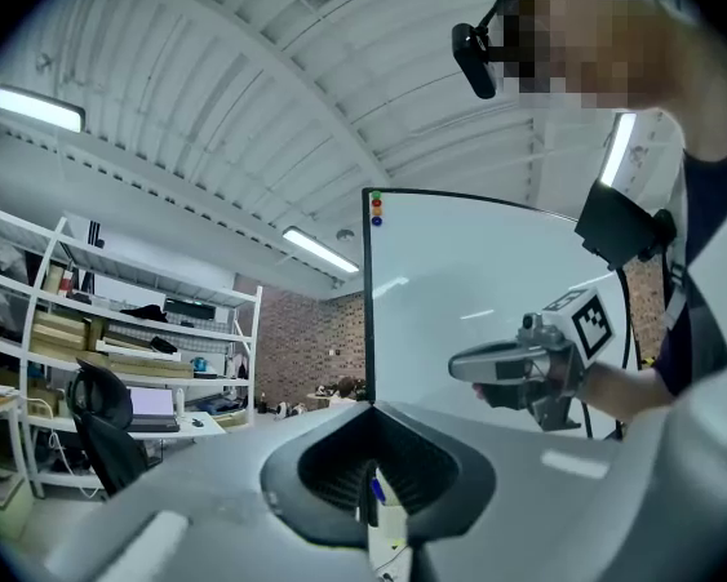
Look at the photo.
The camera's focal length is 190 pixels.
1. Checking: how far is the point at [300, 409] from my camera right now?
approximately 309.5 centimeters
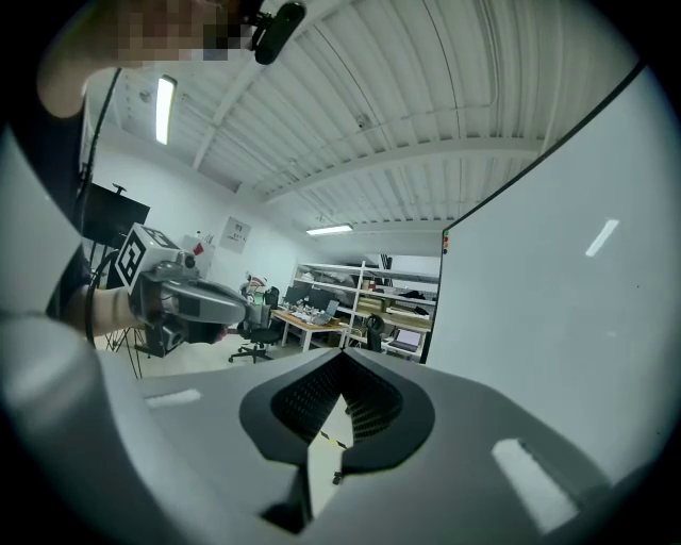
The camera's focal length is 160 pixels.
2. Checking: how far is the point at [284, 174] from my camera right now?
approximately 228.0 centimeters
